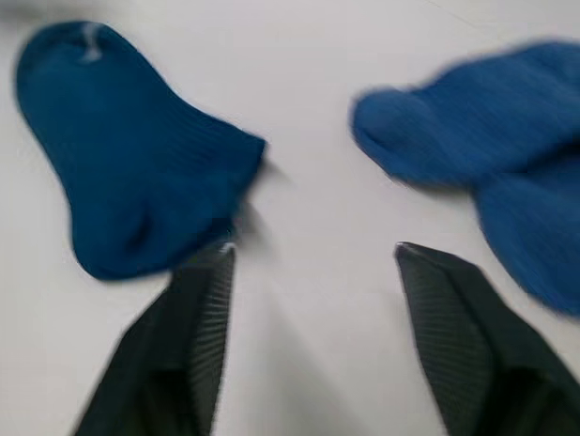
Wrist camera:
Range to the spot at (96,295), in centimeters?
approx. 15.3 centimeters
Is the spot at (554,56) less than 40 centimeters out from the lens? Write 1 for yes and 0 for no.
1
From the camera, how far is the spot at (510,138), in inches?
approx. 6.9 inches
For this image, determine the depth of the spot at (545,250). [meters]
approx. 0.155 meters
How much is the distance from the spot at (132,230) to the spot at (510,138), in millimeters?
approx. 181 millimeters
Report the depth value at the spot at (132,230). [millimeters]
approx. 162 millimeters
